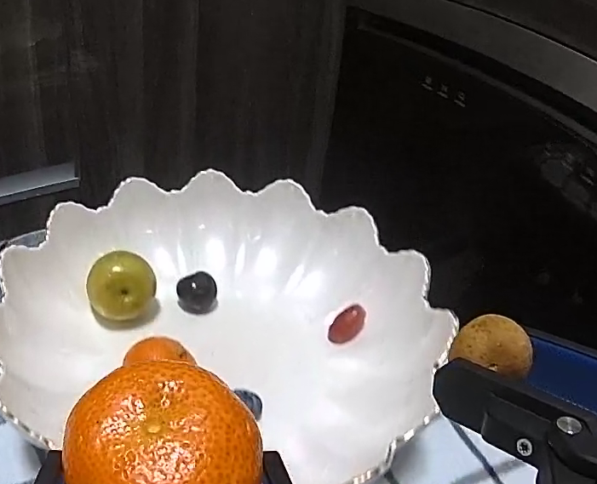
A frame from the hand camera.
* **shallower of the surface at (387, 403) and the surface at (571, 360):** the surface at (571, 360)
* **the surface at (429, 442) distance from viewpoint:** 30.8 centimetres
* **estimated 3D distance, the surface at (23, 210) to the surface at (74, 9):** 28.2 centimetres
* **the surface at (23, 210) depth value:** 63.7 centimetres
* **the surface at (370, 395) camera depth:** 32.0 centimetres
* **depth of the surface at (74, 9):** 55.1 centimetres
